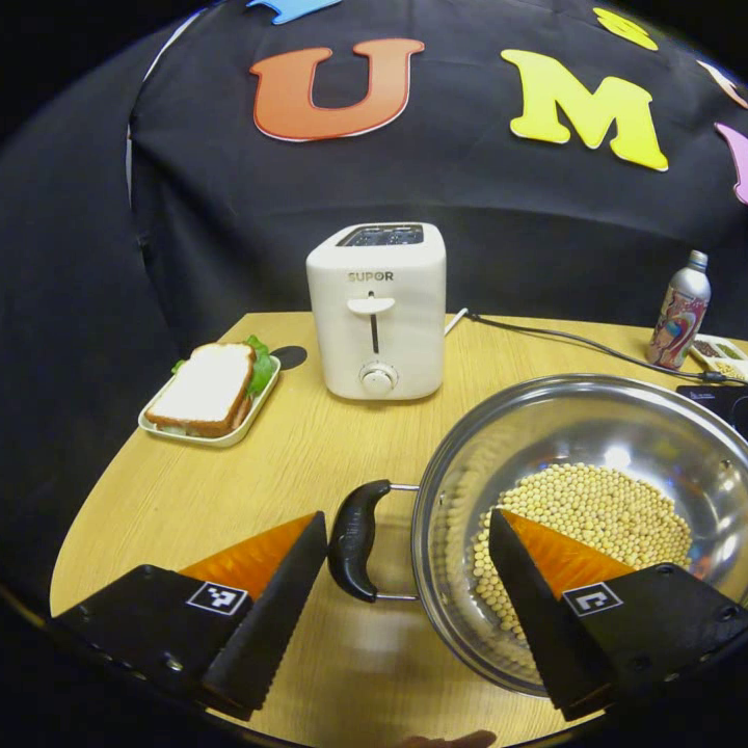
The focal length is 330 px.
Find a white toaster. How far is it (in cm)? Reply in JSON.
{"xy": [375, 268], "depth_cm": 22.7}
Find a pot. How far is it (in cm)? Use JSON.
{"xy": [592, 419], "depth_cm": 22.6}
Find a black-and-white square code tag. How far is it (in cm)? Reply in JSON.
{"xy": [218, 598], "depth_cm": 6.1}
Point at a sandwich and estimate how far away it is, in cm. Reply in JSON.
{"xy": [199, 408], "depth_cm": 23.9}
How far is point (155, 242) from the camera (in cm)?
40.9
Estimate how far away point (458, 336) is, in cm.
41.2
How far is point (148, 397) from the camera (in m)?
0.46
